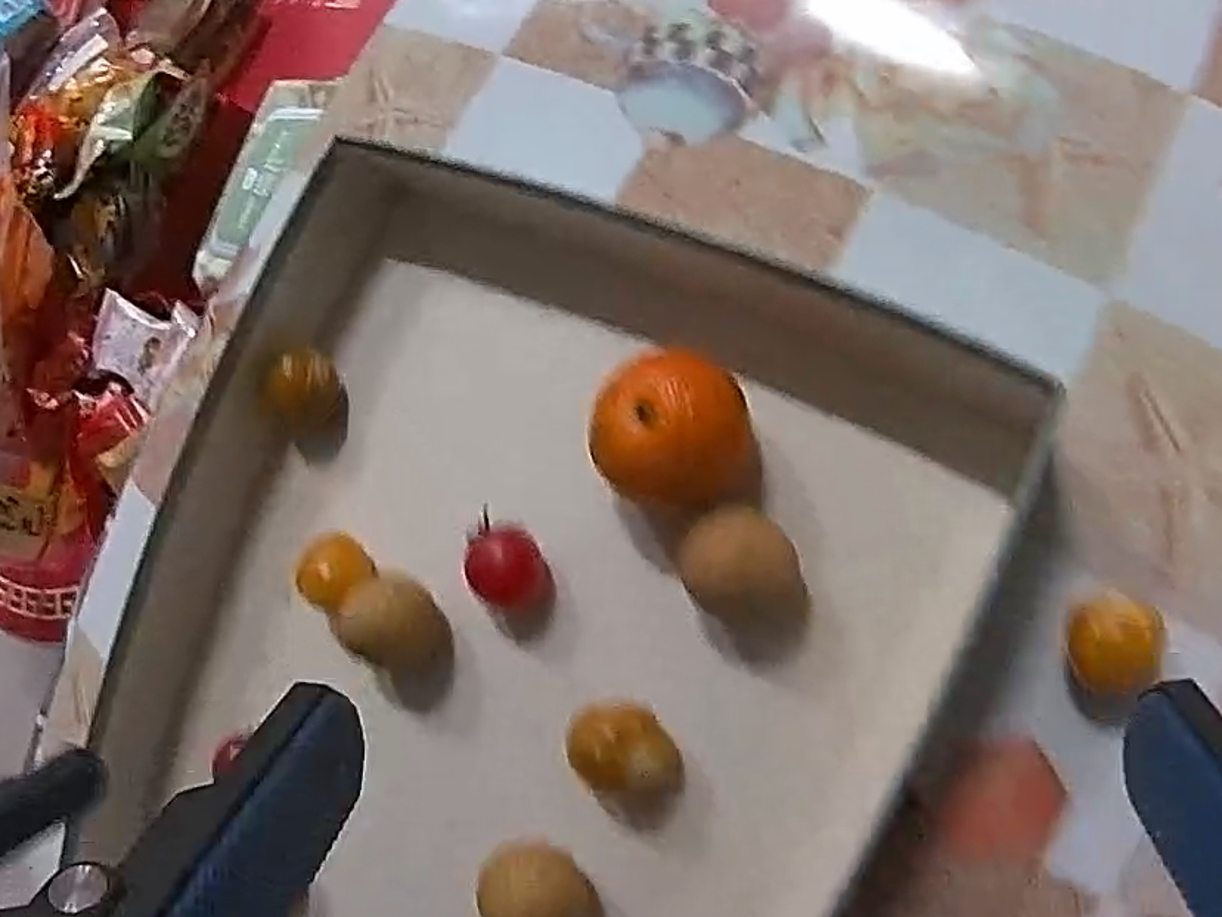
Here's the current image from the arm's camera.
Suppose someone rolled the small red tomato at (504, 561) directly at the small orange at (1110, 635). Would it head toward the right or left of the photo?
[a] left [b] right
[b]
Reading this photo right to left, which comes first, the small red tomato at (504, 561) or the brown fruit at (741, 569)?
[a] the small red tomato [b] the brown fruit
[b]
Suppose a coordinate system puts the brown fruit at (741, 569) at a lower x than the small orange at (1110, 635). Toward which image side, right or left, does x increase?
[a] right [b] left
[a]
